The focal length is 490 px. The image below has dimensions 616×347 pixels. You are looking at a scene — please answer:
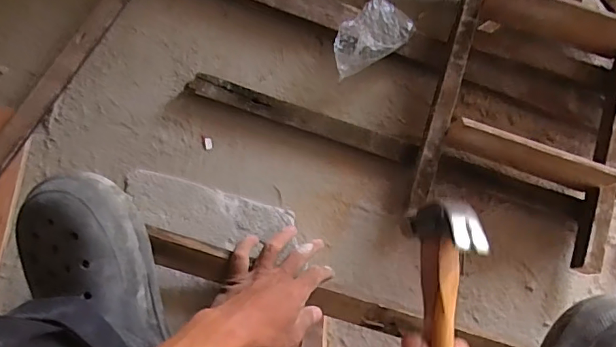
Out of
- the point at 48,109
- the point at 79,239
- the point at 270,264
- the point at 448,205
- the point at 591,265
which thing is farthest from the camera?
the point at 48,109

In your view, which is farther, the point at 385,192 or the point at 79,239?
the point at 385,192

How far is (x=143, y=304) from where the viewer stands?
17.76 inches

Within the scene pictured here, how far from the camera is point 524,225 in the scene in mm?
629

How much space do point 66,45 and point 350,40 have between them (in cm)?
39.8

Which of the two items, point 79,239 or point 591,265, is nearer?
point 79,239

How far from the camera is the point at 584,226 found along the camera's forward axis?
1.980ft

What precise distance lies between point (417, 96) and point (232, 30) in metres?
0.288

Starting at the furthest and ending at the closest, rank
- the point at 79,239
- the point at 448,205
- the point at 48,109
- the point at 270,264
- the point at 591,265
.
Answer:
the point at 48,109, the point at 591,265, the point at 270,264, the point at 79,239, the point at 448,205

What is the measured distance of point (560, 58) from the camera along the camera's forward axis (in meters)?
0.667

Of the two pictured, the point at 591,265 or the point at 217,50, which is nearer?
the point at 591,265

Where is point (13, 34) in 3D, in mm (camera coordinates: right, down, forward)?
(-413, -195, 685)

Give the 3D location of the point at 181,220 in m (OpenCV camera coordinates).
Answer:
(-0.144, 0.054, 0.558)

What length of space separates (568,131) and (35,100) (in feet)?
2.397

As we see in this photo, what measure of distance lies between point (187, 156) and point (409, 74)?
0.332 metres

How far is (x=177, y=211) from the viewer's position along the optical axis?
1.840ft

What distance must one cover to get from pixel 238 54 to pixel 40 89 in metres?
0.273

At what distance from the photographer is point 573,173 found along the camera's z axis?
22.49 inches

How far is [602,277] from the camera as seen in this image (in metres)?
0.625

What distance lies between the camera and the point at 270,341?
0.432 metres

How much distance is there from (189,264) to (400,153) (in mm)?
308

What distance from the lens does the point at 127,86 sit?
0.683 m

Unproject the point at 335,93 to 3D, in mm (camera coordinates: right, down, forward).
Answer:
(39, -113, 687)
